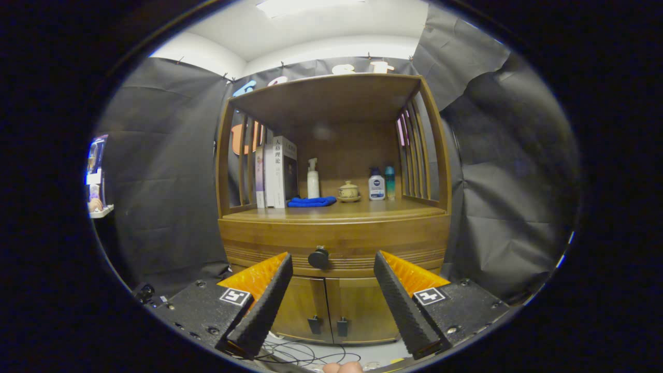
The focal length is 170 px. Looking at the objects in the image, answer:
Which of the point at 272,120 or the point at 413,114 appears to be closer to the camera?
the point at 413,114

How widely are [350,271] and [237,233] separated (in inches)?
10.73

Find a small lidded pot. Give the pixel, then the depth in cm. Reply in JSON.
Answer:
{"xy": [348, 191], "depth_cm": 58.1}

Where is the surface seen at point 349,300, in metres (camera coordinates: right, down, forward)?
(0.031, 0.291, 0.298)

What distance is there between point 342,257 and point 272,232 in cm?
15.5

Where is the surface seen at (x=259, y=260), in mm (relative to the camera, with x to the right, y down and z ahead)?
(-179, 191, 325)

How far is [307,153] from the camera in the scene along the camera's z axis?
2.231ft

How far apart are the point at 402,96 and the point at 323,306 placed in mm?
687

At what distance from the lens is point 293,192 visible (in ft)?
2.026

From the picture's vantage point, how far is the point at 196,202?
35.33 inches

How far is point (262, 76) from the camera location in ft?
3.623

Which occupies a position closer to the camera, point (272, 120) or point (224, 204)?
point (224, 204)

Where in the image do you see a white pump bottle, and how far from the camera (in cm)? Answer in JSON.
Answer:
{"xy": [313, 178], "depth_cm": 63.0}

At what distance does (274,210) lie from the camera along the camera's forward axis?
1.559 ft

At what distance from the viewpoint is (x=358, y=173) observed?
657 mm

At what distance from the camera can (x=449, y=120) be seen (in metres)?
0.793

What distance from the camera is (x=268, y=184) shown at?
0.528m

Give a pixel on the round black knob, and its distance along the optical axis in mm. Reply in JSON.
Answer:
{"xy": [318, 257], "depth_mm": 267}

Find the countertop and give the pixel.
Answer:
(362,210)

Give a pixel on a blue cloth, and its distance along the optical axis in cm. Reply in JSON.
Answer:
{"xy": [311, 201], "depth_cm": 52.5}

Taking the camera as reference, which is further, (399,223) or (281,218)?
(281,218)

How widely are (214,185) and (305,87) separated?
1.199 m

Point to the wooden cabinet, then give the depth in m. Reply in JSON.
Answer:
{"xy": [334, 243], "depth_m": 0.305}
